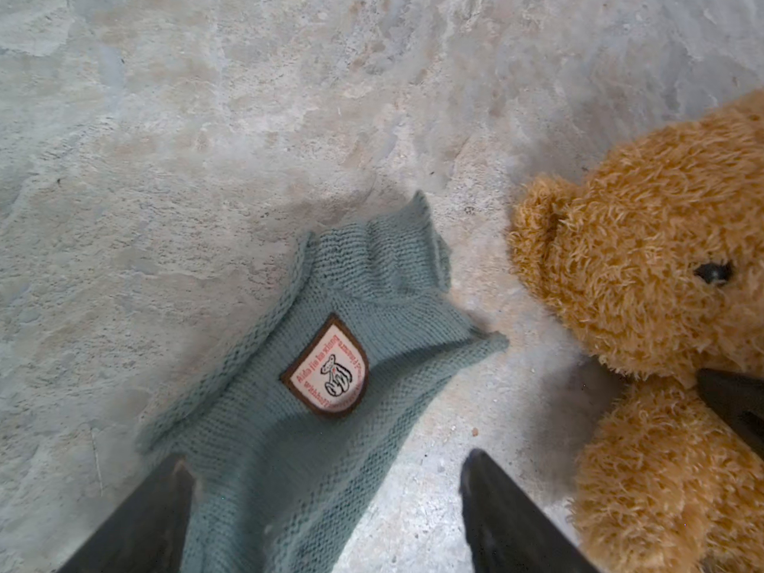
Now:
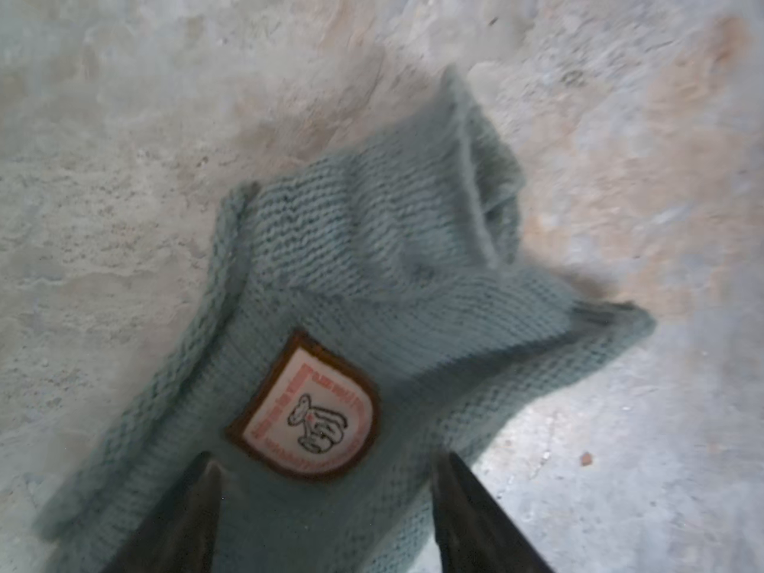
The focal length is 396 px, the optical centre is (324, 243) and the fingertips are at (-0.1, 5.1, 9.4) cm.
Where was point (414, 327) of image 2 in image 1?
[393, 323]
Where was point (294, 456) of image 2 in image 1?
[320, 395]
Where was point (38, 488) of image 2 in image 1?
[100, 434]
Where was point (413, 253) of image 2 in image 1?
[401, 275]
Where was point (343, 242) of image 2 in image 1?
[364, 267]
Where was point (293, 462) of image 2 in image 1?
[319, 400]
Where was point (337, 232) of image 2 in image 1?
[361, 261]
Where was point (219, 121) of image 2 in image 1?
[278, 193]
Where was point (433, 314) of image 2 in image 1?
[403, 316]
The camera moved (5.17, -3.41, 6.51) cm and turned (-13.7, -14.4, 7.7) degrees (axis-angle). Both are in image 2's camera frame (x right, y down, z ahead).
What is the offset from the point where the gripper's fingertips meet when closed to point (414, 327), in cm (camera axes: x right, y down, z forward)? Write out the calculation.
In image 1: (393, 323)
Lens distortion: small
With the camera's turn undone = (393, 323) rotated by (13.7, 14.4, -7.7) degrees = (505, 212)
Disparity in y = 212 - 327 = -115 px
Pixels from centre = 212 - 243 = -31 px
Depth = (focal length * move down - pixels from centre * move ahead) / disparity = (396 * (-3.41) - (-31) * 6.51) / (-115) = (-1350.36 - (-201.81)) / (-115) = -1148.55 / (-115) = 10.0 cm
Right of the camera = (x - centre x) * depth / focal length = (414 - 324) * 10.0 / 396 = 2.3 cm
Down from the camera = (y - centre y) * depth / focal length = (327 - 243) * 10.0 / 396 = 2.1 cm
From the fingertips = (right, down, depth) - fingertips = (2.3, 2.1, 10.0) - (-0.1, 5.1, 9.4) = (2.4, -3.0, 0.6) cm
Between the fingers? no
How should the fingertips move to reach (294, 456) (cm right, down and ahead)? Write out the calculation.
In image 1: (320, 395)
Lens distortion: small
With the camera's turn undone = (320, 395) rotated by (13.7, 14.4, -7.7) degrees = (433, 289)
Disparity in y = 289 - 456 = -167 px
Pixels from centre = 289 - 243 = 46 px
Depth = (focal length * move down - pixels from centre * move ahead) / disparity = (396 * (-3.41) - 46 * 6.51) / (-167) = (-1350.36 - 299.46) / (-167) = -1649.82 / (-167) = 9.9 cm
Right of the camera ~ -0.7 cm
Down from the camera ~ 4.9 cm
From the fingertips = (right, down, depth) - fingertips = (-0.7, 4.9, 9.9) - (-0.1, 5.1, 9.4) = (-0.6, -0.2, 0.5) cm
Between the fingers? yes
